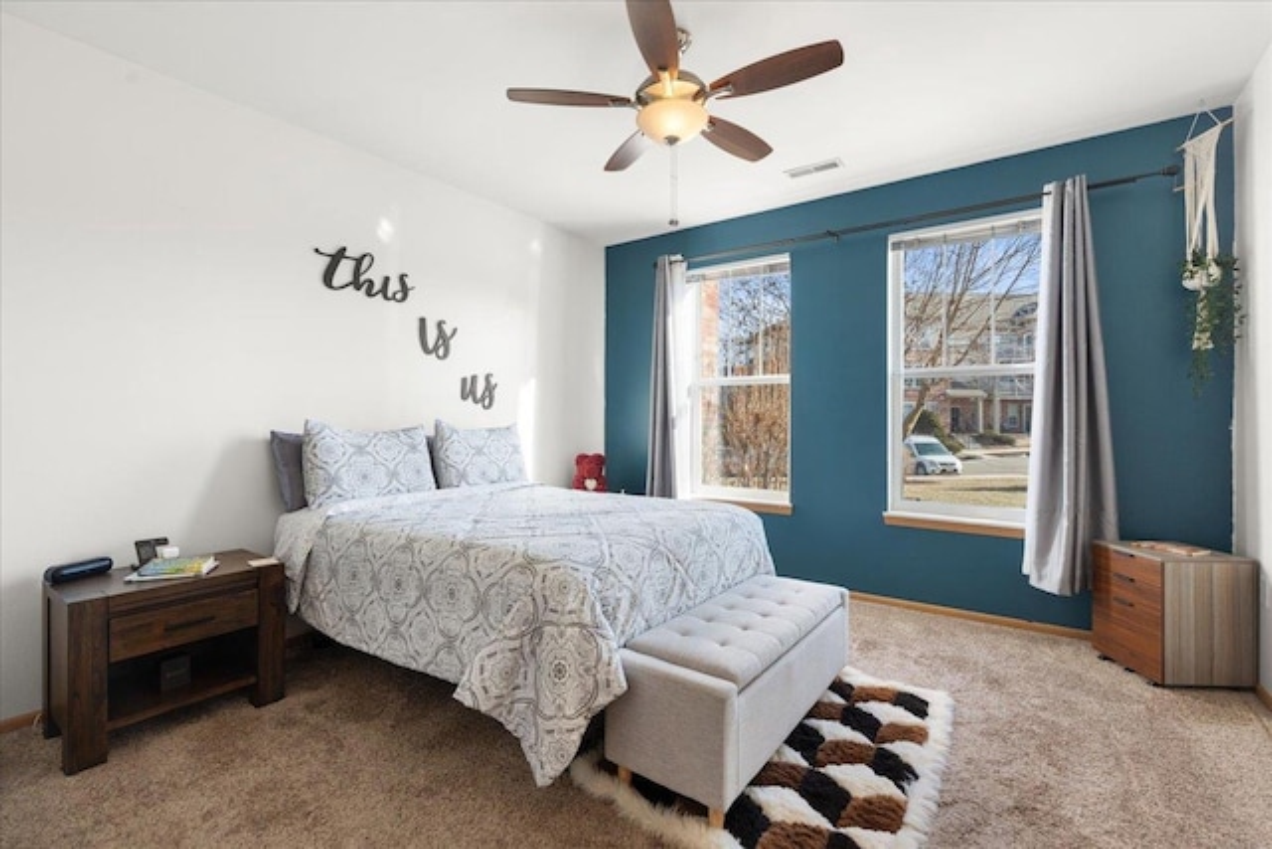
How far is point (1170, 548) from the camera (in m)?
2.679
